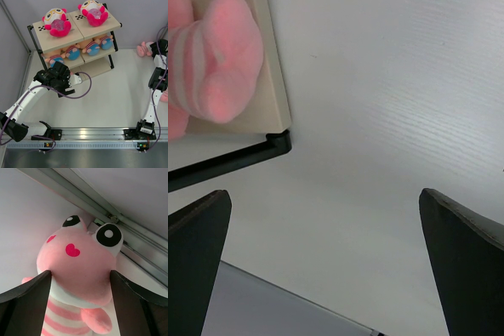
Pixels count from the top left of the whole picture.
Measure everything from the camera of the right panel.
Along the approach axis only, how far from the fingertips to the striped pink toy located at (x=172, y=70) in centimeters? Spell it out.
=> Fourteen centimetres.
How far left or right of the fingertips is the striped pink toy located at (x=172, y=70) in centimeters? Spell it out.
=> Twelve centimetres left.
